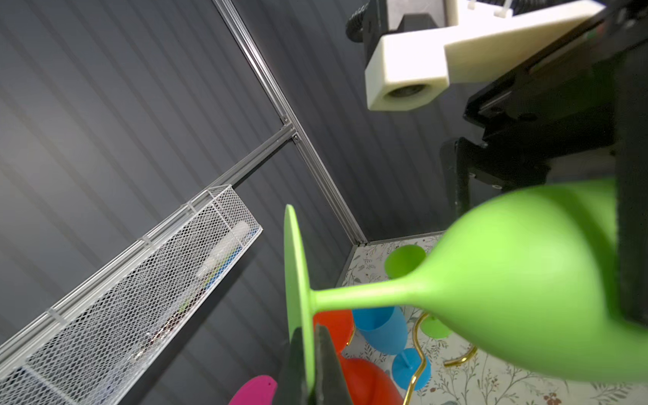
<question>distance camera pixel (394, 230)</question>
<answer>about 35.8 in</answer>
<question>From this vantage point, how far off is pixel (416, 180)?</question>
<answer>about 30.3 in</answer>
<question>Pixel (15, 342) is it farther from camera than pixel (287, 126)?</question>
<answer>no</answer>
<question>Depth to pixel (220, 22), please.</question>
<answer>about 27.3 in</answer>
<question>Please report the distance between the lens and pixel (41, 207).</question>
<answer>about 14.0 in</answer>
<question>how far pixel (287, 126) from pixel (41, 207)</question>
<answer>about 22.8 in</answer>
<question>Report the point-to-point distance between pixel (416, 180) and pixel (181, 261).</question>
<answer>about 25.1 in</answer>
